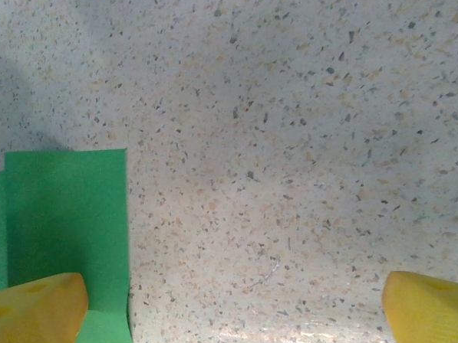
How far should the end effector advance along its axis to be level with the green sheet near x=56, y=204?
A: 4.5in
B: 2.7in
A: 4.5in
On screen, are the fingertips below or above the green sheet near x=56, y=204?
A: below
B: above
A: below
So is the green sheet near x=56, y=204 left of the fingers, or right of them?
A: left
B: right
A: left
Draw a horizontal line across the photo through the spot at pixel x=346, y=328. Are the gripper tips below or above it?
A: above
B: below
A: above
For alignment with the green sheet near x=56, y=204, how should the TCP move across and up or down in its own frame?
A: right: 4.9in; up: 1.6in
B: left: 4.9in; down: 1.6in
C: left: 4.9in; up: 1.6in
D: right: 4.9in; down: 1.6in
B: left: 4.9in; down: 1.6in
